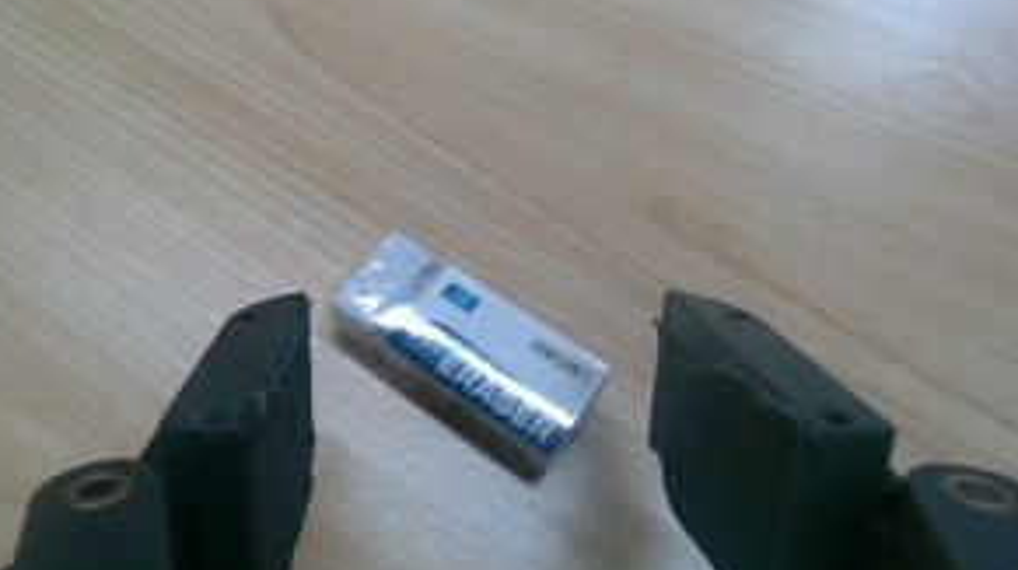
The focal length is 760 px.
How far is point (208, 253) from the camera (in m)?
0.139
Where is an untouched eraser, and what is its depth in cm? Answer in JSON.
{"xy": [421, 316], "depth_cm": 12.0}
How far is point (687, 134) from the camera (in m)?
0.150
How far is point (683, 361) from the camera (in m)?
0.088
